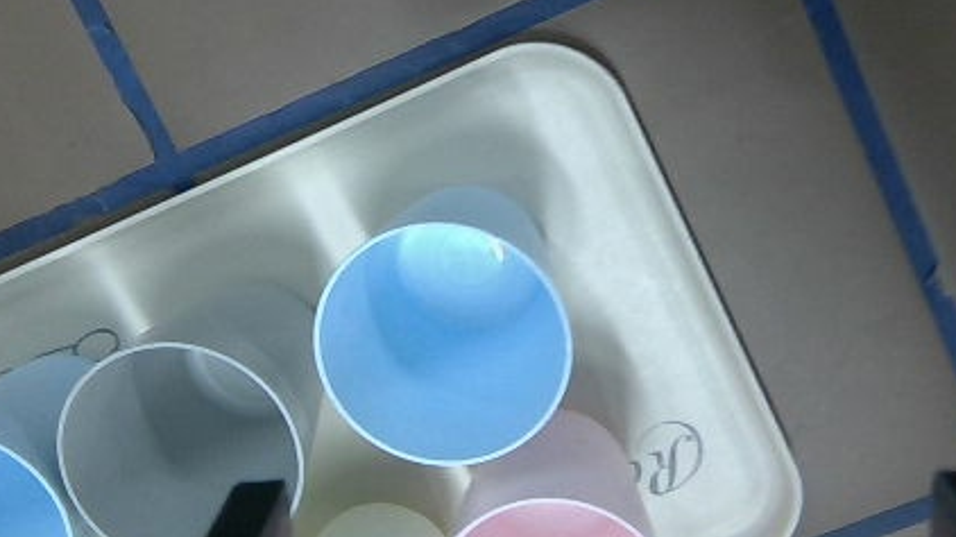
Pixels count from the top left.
**Should you shift left or right to be lined up with the blue cup at column 442, row 341? Tell me briefly.**
It's left for the blue cup at column 442, row 341.

**If the hand keeps moving straight where it points, how far until the fingertips are level with the blue cup at column 442, row 341? Tell me briefly.**
8.6 inches along the approach axis.

